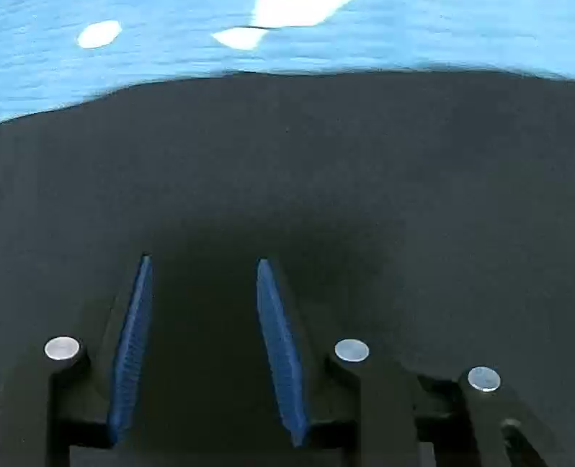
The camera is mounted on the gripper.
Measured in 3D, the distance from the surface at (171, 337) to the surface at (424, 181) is 0.145 metres.
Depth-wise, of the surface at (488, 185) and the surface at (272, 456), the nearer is the surface at (272, 456).
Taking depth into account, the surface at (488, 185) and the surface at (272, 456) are 0.161 metres apart.
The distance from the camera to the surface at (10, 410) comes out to 0.057 metres.
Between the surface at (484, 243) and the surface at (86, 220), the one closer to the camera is the surface at (484, 243).
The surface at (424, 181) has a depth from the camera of 0.217 metres.
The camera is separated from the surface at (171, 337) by 0.208 metres.
